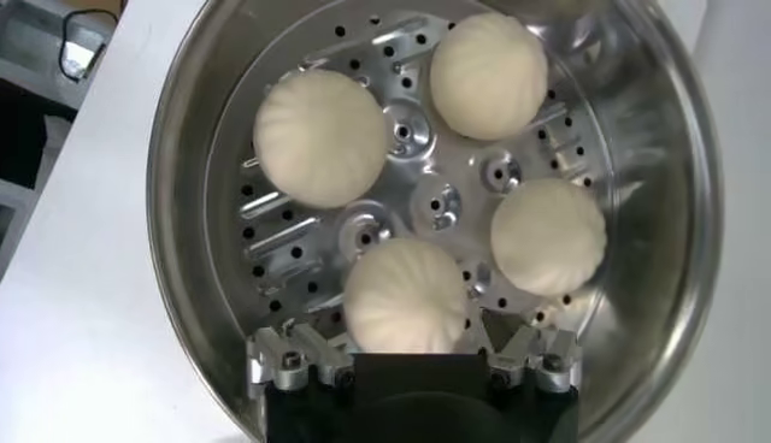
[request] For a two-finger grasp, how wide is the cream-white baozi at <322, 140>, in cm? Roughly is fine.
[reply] Approx. 7cm
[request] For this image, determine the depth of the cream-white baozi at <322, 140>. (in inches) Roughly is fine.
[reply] Approx. 8in
